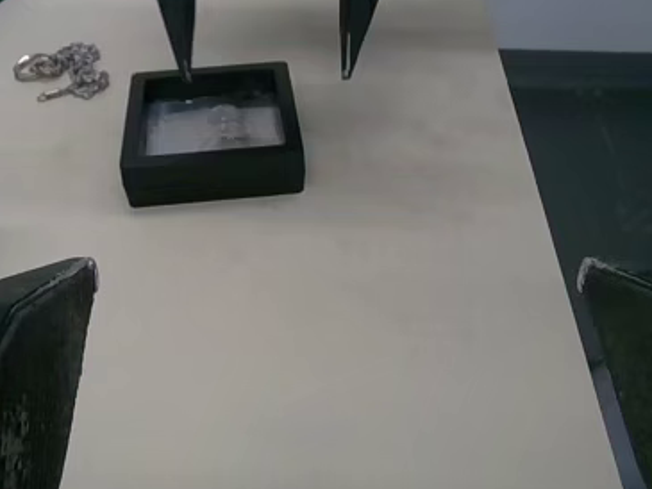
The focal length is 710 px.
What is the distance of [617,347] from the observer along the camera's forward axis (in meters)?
0.094

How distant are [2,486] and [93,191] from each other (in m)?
0.221

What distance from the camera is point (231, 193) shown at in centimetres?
26.8

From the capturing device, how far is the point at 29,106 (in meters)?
0.321

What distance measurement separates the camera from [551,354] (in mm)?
214

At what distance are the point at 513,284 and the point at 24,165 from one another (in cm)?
20.0

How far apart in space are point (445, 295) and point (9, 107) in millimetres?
221

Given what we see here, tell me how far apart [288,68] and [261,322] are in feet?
0.410

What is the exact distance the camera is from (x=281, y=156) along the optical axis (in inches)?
10.23

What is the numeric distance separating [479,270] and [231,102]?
13.3 cm

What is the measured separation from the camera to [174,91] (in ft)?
0.993

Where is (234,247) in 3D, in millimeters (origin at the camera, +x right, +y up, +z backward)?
(-33, -1, -251)

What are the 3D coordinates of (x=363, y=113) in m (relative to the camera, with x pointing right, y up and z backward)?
(0.016, 0.057, -0.306)

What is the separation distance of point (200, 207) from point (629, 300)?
0.643 feet

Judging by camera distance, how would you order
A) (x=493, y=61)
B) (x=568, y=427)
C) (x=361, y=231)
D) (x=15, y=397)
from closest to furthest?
(x=15, y=397)
(x=568, y=427)
(x=361, y=231)
(x=493, y=61)

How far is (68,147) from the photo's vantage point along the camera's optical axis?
29.6 centimetres

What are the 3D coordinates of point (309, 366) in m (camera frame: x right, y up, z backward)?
(-0.005, -0.036, -0.213)

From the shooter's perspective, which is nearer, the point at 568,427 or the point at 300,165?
the point at 568,427

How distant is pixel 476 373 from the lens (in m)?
0.211

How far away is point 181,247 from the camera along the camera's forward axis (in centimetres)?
25.2

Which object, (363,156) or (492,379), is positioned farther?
(363,156)

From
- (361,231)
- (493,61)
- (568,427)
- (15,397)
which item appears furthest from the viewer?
(493,61)
